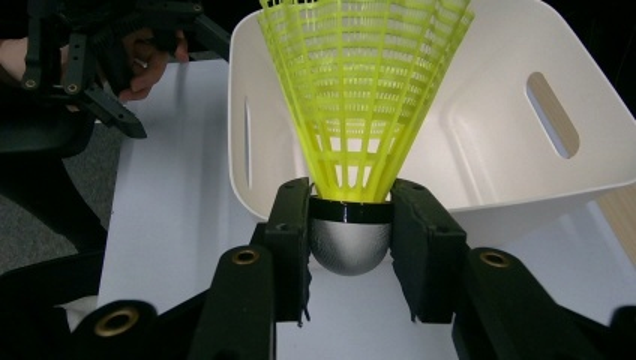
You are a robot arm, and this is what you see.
1. Is the spot at pixel (239, 27) nearer to the point the photo was taken from than the yellow shuttlecock at (360, 98)? Reply YES or NO.
NO.
2. Depth of the spot at pixel (597, 248) from the viewer?
324 millimetres.
3. Does the camera see the spot at pixel (116, 110) from a shorter distance than the spot at pixel (488, 62)? Reply YES or NO.
YES.
4. the spot at pixel (312, 146) vs the spot at pixel (294, 158), which is further away
The spot at pixel (294, 158).
5. Tell me the distance from the camera to the spot at pixel (449, 194).
341 millimetres.
6. I'd like to know the distance between the spot at pixel (597, 248) and the yellow shuttlecock at (360, 98).
372 millimetres.
7. In three-dimensional space, how far apart are the spot at pixel (312, 146) and the spot at pixel (294, 158)?
252 millimetres.
